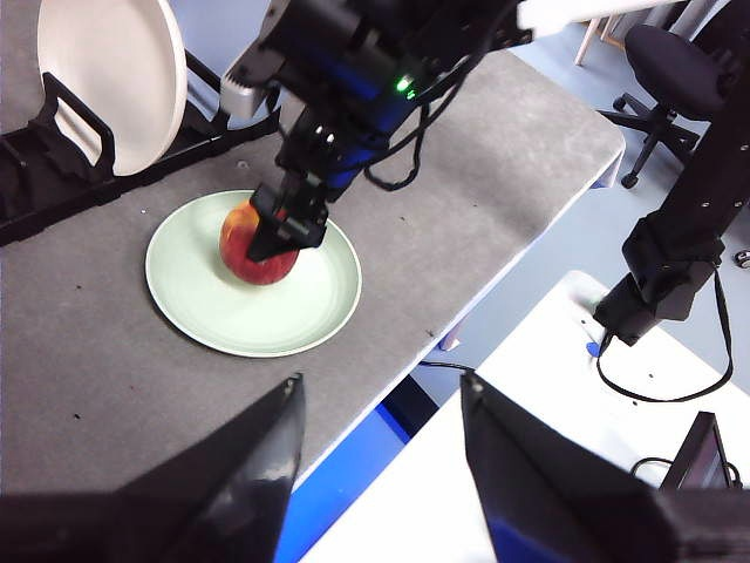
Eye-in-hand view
What is the forward (approach-axis) distance from the jaw tips to the apple?
approximately 34.7 cm
Would the gripper still be short of the green plate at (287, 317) after advancing 90 cm in the direction it points? (Y/N)
N
Relative to the TCP, is the apple off to the right? (Y/N)
N
how much do we shift the wrist sideways to center the fingers on the green plate
9.1 cm to the left
